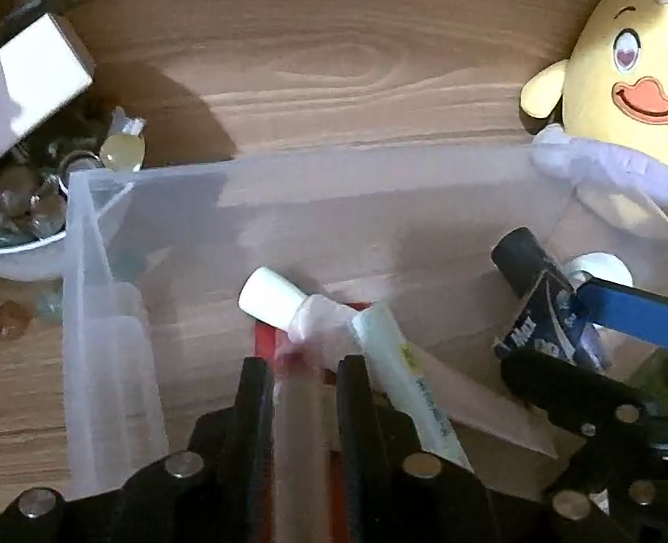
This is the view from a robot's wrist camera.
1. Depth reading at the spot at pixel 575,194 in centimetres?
About 25.7 cm
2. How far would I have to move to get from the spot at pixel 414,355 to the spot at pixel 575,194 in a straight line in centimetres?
About 15.1 cm
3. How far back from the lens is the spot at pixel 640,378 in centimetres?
About 18.1 cm
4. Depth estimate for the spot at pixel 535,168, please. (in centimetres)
About 22.8 cm
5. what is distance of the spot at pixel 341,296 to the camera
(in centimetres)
About 23.1 cm
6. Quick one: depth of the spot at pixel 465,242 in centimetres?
About 25.1 cm
